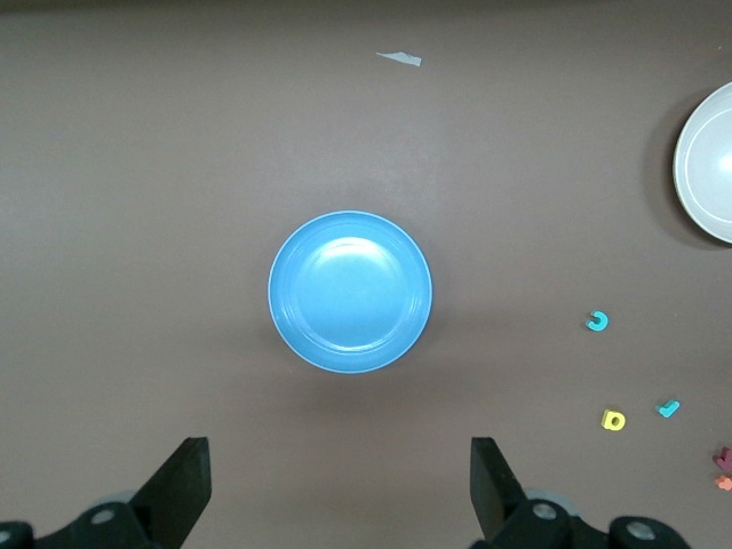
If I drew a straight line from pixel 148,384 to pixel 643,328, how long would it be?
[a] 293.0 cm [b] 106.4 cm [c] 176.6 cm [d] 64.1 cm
d
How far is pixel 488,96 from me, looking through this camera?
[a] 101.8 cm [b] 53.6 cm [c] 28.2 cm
b
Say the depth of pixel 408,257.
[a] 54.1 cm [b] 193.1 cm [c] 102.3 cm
a
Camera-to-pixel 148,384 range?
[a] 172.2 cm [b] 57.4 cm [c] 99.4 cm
b
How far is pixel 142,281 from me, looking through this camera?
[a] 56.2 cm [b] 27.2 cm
a
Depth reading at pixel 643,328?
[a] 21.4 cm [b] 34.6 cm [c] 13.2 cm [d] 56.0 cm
d
